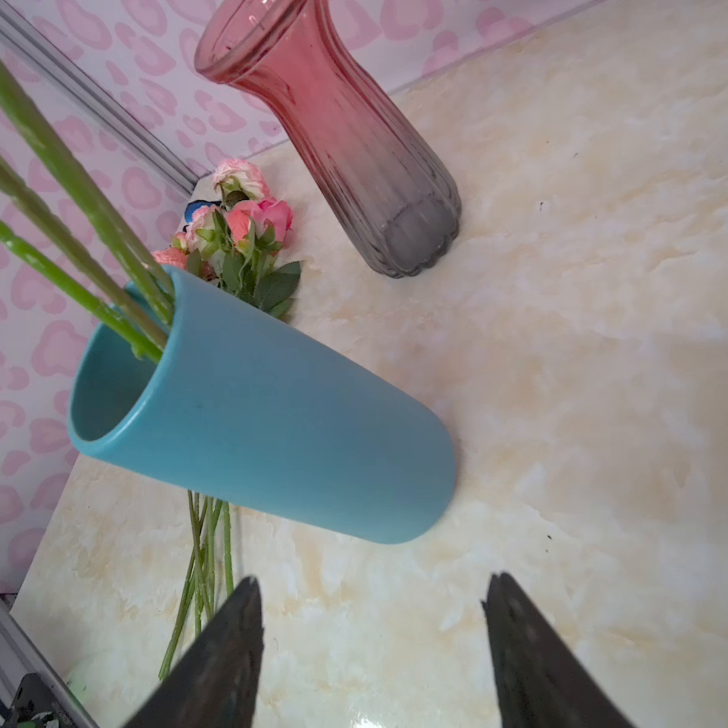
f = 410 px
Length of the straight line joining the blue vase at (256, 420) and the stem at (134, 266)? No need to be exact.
Approximately 7 cm.

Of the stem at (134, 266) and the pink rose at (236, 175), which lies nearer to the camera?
The stem is in front.

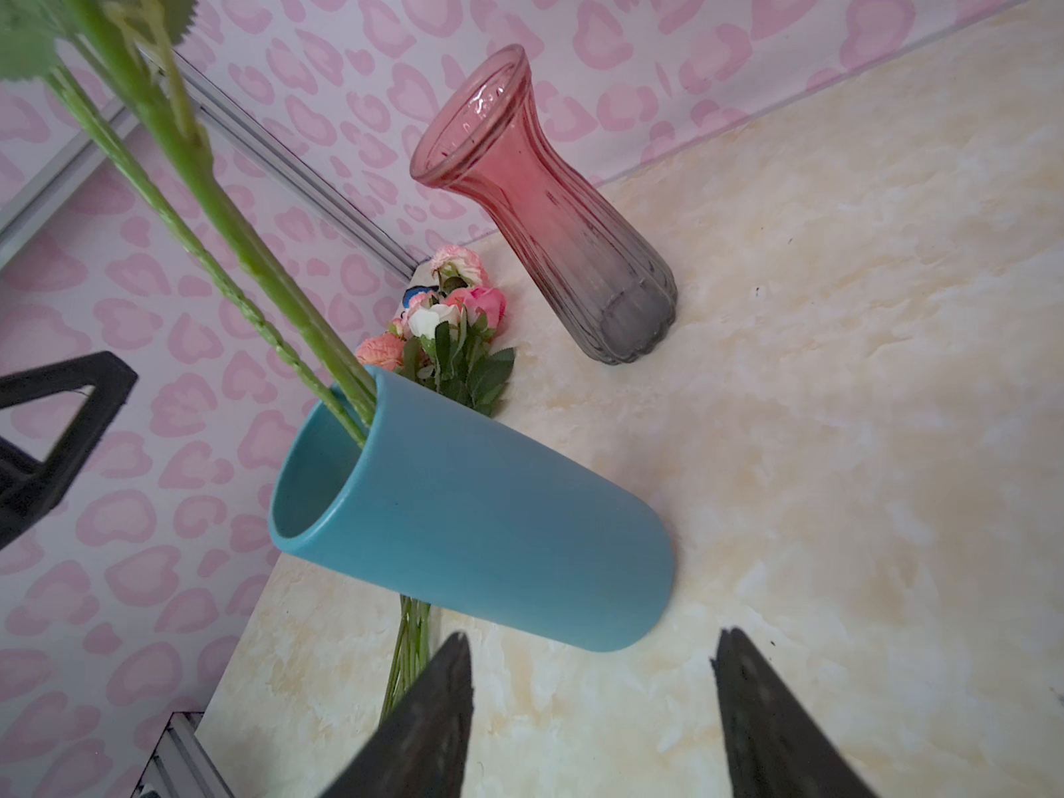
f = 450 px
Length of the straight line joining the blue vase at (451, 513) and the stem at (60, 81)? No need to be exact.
Approximately 18 cm.

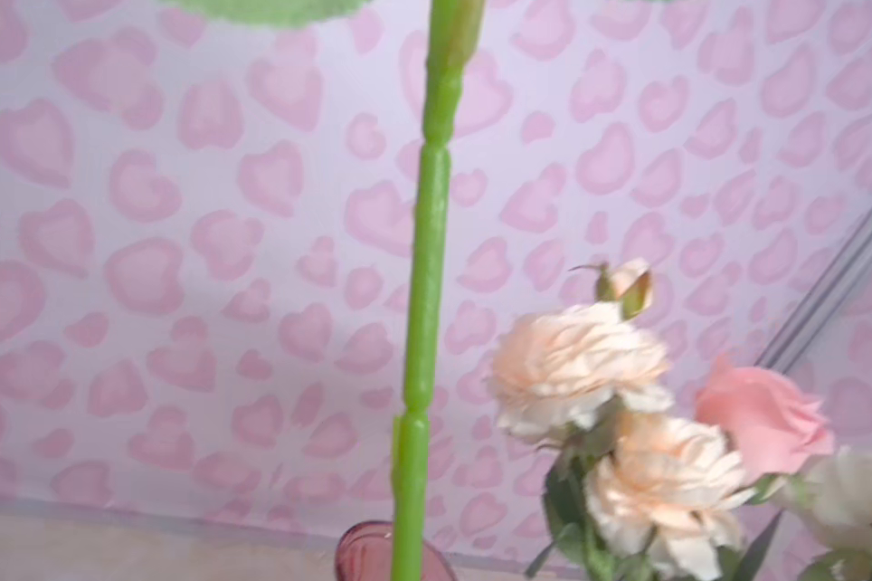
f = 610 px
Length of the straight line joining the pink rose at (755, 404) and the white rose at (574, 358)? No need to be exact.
Approximately 11 cm.

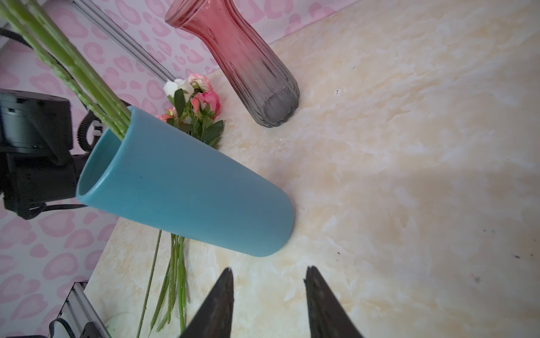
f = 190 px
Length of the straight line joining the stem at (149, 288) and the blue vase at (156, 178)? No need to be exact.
Approximately 37 cm.

